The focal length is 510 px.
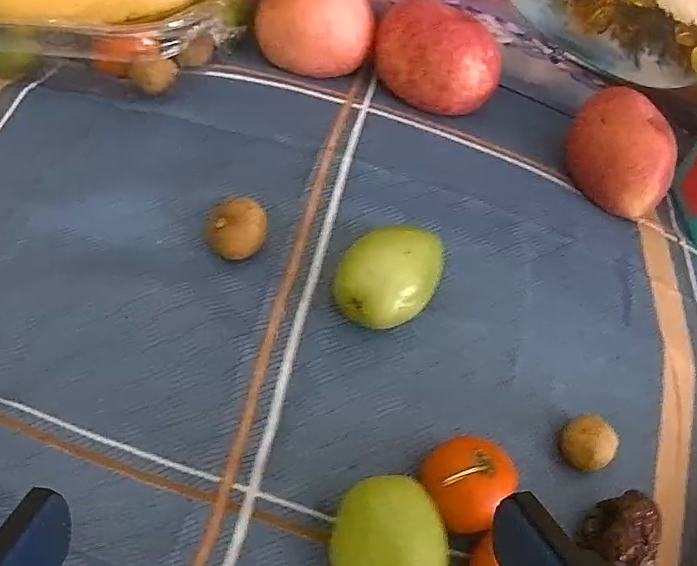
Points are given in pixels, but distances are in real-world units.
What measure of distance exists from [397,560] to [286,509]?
48 mm

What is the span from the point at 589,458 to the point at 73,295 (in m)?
0.232

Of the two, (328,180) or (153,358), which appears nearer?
(153,358)

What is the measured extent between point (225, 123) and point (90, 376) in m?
0.154

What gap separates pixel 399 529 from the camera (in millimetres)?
146

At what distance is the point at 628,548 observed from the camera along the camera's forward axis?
6.40 inches

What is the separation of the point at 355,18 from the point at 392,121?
0.218ft

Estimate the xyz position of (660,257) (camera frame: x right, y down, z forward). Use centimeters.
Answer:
(20.3, -2.2, 28.6)

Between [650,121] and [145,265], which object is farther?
[650,121]

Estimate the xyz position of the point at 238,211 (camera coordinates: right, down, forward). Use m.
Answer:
(-0.046, -0.031, 0.210)

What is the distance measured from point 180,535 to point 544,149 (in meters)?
0.304

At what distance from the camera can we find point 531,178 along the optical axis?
0.291 meters

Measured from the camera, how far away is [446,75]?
0.900 feet

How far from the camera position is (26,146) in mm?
231

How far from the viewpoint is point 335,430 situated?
0.623ft

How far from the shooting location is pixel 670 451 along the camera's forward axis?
216mm

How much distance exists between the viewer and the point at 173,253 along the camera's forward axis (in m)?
0.214

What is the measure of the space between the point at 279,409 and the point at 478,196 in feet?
0.520

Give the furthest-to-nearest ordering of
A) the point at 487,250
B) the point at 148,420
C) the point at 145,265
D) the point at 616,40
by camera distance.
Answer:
the point at 616,40, the point at 487,250, the point at 145,265, the point at 148,420

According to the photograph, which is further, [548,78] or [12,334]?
[548,78]

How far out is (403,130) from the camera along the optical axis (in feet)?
0.940

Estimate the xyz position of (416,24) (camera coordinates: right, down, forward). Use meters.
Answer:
(0.043, -0.151, 0.270)

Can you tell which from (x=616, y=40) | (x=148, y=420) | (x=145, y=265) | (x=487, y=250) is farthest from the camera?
(x=616, y=40)
